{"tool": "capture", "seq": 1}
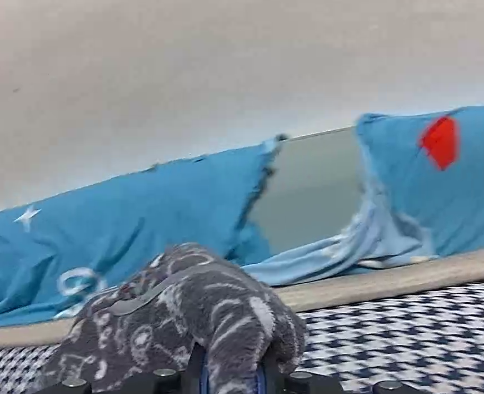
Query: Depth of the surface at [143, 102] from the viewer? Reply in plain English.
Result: Roughly 54.6 centimeters.
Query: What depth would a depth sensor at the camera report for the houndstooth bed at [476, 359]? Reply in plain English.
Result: About 28.5 centimeters.
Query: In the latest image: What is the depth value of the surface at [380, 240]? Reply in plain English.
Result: Roughly 42.8 centimeters.
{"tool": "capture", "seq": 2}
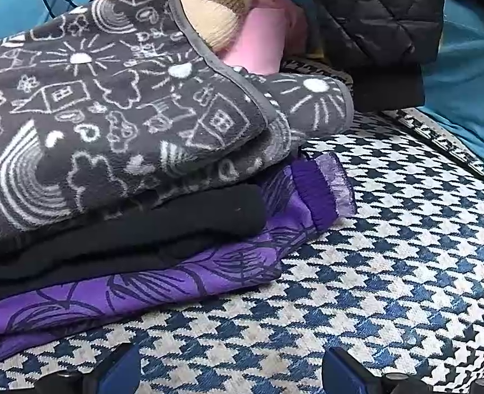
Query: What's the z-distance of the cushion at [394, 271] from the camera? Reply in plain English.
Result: Somewhere near 27.4 centimeters.
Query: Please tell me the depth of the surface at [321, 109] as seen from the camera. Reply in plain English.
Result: Close to 27.5 centimeters.
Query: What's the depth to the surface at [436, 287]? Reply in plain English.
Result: Estimated at 26.7 centimeters.
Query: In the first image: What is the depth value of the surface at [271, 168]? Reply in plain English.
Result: I'd estimate 46.6 centimeters.
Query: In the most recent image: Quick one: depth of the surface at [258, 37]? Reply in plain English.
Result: Roughly 46.6 centimeters from the viewpoint.
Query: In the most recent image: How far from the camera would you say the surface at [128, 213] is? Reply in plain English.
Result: Roughly 24.2 centimeters from the viewpoint.
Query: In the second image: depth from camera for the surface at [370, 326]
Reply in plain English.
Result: 24.6 centimeters.
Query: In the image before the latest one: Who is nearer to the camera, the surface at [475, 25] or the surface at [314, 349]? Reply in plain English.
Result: The closer one is the surface at [314, 349].
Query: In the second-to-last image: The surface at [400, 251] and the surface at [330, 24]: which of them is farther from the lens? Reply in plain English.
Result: It would be the surface at [330, 24].
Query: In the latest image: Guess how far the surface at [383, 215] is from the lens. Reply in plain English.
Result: Its depth is about 31.2 centimeters.
